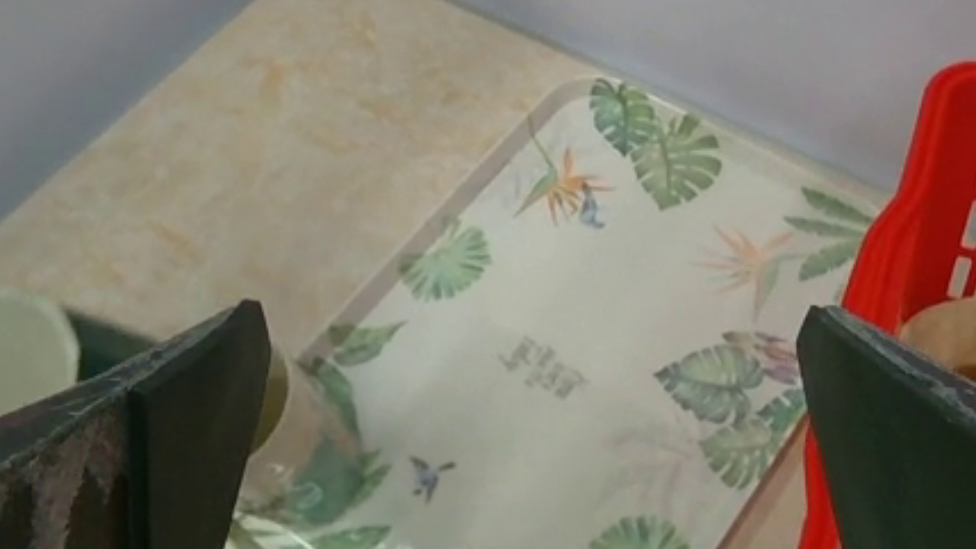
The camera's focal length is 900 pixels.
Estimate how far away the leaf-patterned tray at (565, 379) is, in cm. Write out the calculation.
Physical span ~ 30.7 cm
Edge pixels: (370, 283), (731, 521)
Span in pixels = sqrt((731 - 370)**2 + (521 - 283)**2) = 432 px
Distance = focal length * physical span / span in pixels = 900 * 30.7 / 432 = 64.0 cm
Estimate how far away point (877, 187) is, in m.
0.66
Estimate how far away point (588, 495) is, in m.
0.56
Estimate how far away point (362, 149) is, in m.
0.76
